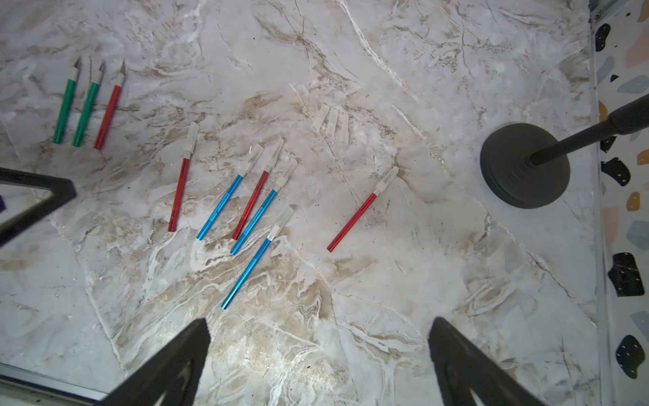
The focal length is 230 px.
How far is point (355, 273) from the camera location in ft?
0.964

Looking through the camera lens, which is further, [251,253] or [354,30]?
[354,30]

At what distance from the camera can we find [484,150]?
324 millimetres

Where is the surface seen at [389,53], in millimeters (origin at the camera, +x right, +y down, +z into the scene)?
(111, -220, 362)

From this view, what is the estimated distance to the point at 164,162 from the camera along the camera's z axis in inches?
12.64

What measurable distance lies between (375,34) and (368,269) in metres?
0.345

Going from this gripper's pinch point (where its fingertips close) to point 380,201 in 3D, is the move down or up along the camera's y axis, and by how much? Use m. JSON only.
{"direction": "up", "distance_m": 0.051}

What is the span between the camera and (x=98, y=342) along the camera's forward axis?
0.901ft

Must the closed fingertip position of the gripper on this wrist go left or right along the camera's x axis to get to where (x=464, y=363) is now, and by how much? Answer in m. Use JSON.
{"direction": "right", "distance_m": 0.047}

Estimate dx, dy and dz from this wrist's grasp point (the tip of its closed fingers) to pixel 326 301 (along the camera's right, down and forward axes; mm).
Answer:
(7, 67, 191)

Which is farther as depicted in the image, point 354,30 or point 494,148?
point 354,30

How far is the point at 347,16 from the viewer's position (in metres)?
0.376

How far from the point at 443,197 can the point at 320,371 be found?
263 millimetres

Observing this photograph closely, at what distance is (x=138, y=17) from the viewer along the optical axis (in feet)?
1.215

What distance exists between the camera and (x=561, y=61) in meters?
0.362

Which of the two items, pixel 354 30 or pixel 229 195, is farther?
pixel 354 30

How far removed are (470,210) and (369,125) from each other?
17.8 cm

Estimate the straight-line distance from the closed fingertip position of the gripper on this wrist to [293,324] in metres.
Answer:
0.209

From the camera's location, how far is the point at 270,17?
0.374 metres

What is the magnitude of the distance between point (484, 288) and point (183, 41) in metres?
0.552

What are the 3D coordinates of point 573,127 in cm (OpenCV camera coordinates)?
(38.0, -10.4, 33.9)

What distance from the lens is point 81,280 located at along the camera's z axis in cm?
28.8

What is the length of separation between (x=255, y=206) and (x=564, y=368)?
0.425 m

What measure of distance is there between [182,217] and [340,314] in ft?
0.785

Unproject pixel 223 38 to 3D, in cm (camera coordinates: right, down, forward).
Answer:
(-15.4, -24.4, 36.4)
